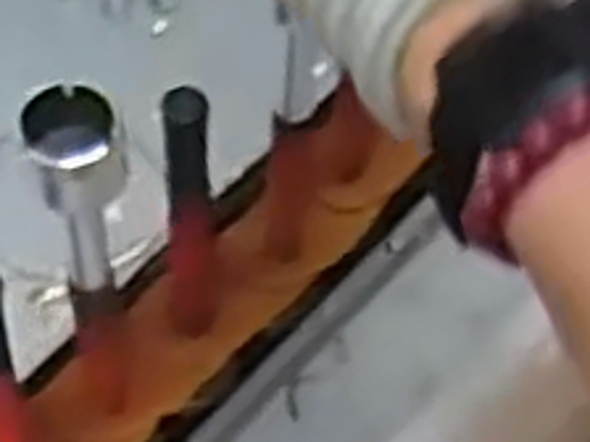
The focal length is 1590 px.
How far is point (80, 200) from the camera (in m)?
0.546
